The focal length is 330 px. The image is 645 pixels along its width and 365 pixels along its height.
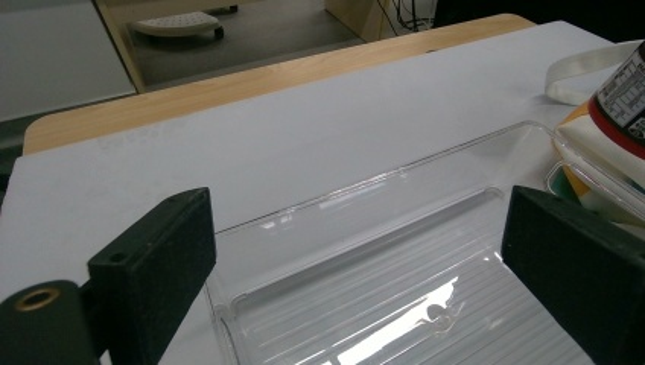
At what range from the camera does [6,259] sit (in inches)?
9.71

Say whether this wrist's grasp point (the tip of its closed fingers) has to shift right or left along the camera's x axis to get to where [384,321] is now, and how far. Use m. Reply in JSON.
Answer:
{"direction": "right", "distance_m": 0.032}

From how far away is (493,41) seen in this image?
19.82 inches

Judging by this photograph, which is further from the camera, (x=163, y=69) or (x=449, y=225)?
(x=163, y=69)

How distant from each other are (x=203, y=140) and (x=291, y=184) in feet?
0.365

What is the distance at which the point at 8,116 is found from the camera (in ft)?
3.801

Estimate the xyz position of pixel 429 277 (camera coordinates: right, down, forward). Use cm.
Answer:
(7.9, 7.0, 24.3)

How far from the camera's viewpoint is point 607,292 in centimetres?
6.5

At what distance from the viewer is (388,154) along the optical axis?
332 mm

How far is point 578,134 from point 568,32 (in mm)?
386

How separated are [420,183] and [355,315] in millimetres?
140

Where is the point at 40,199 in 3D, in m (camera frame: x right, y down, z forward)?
(-0.245, 0.015, 0.283)

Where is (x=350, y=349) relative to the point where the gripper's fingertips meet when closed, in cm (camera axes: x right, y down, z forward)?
(0.8, 9.9, 9.7)

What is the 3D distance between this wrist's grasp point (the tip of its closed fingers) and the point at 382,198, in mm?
184

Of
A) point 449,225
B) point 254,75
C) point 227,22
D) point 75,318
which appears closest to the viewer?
point 75,318

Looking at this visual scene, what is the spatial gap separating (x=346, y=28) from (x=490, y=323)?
1890mm

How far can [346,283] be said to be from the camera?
0.785 feet

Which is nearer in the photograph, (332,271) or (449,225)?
(332,271)

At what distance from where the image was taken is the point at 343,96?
39.7cm

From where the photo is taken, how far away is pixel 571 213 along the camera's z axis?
78 millimetres

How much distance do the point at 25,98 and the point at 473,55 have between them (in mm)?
1428

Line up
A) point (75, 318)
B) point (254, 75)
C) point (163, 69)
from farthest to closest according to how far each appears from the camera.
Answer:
point (163, 69), point (254, 75), point (75, 318)

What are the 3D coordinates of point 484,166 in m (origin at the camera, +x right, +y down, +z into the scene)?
(0.159, -0.016, 0.323)

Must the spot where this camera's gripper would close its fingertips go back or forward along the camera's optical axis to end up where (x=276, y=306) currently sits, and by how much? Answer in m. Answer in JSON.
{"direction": "forward", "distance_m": 0.114}

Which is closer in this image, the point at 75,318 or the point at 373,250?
the point at 75,318

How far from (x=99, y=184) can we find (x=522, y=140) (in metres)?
0.361

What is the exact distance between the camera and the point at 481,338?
0.216 meters
